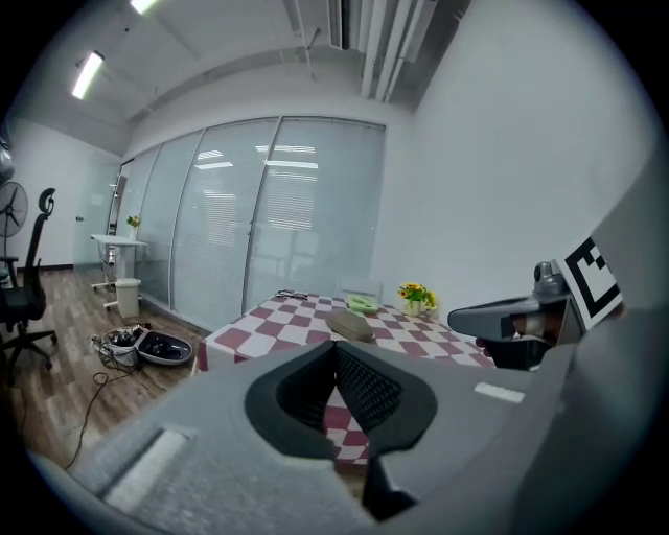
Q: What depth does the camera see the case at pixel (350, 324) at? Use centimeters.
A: 41.9 cm
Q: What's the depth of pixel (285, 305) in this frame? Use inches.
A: 23.6 in
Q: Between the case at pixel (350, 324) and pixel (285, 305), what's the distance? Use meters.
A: 0.299 m
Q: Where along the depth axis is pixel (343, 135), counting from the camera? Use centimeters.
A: 125.0 cm
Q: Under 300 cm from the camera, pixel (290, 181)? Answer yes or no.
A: yes
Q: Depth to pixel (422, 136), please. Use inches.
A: 40.0 in
